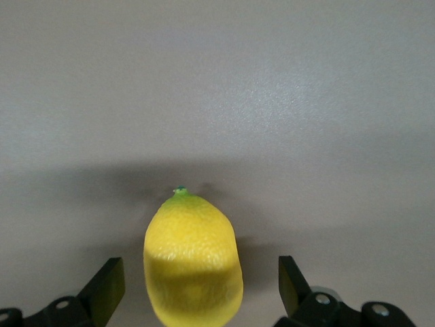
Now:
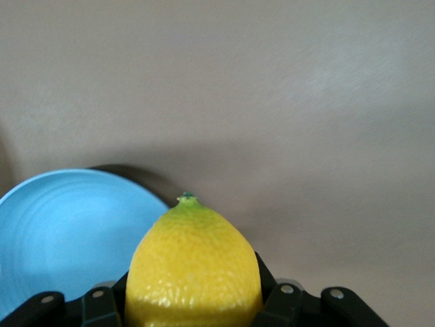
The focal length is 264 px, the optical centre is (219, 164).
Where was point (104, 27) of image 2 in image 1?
out of view
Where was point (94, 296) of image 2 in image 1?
on the gripper
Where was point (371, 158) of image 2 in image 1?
[44, 192]
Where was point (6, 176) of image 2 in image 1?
out of view
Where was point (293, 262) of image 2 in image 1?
out of view
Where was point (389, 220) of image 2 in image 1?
[70, 260]
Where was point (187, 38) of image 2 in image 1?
out of view
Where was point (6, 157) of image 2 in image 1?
out of view
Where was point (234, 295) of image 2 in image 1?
moved
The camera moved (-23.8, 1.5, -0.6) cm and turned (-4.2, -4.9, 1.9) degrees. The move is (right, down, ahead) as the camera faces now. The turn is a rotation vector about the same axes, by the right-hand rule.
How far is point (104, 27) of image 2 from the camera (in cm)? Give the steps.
Match in image 1: out of view, so can't triangulate
Depth by eye ≈ 21.3 cm
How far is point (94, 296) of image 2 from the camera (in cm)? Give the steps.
Match in image 1: it moves with the camera, so can't triangulate
Depth by eye ≈ 10.8 cm
